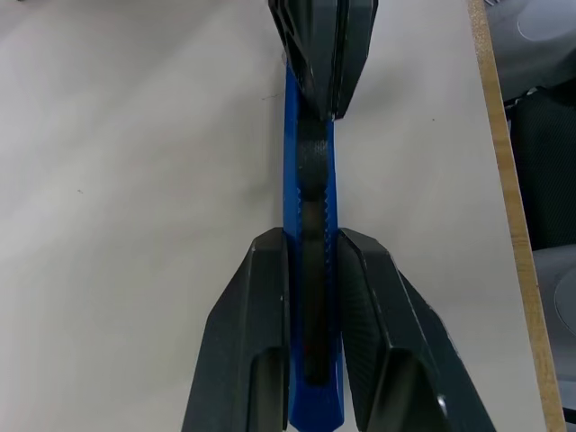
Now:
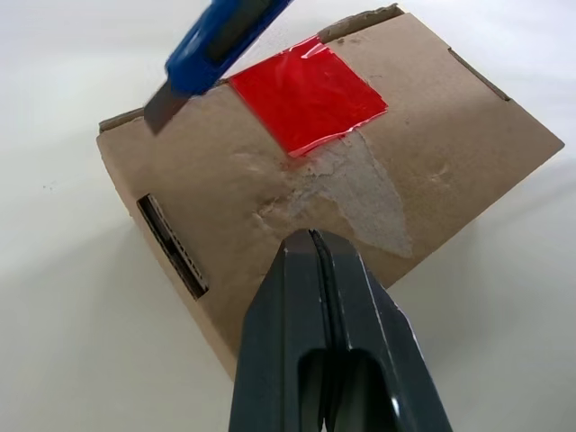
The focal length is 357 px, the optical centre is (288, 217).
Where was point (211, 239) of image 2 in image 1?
out of view
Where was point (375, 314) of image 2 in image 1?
on the gripper
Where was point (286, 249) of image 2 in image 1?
on the gripper
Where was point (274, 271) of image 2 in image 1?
on the gripper
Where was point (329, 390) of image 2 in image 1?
on the gripper
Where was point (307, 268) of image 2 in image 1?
on the gripper
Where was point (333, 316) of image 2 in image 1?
on the gripper
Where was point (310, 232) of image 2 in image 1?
on the gripper
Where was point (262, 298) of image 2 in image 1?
on the gripper
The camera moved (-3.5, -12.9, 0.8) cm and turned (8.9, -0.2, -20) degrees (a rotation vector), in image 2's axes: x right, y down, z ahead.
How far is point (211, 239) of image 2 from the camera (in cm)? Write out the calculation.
Match in image 1: out of view, so can't triangulate
Depth ≈ 10.2 cm
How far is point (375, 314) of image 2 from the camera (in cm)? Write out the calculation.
Match in image 1: it moves with the camera, so can't triangulate
Depth ≈ 6.4 cm
